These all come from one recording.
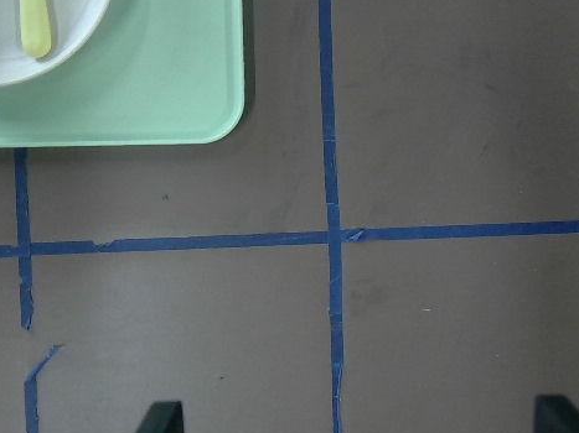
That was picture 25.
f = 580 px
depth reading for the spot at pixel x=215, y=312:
0.469 metres
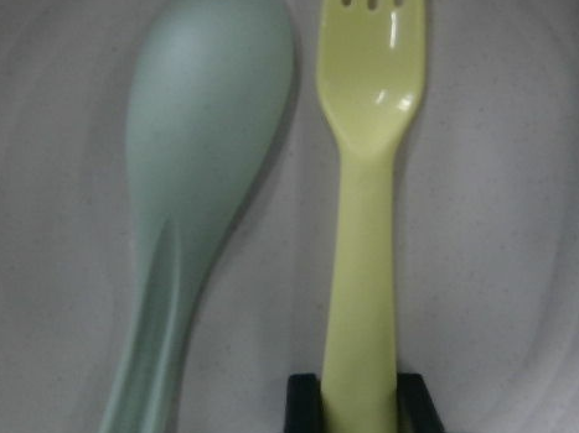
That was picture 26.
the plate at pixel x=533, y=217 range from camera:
0.146 metres
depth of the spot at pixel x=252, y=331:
0.154 metres
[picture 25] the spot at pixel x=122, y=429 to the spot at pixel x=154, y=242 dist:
0.155 metres
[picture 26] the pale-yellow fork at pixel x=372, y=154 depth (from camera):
0.139 metres
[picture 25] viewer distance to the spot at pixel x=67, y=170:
0.463 metres
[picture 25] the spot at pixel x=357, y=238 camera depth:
0.464 metres
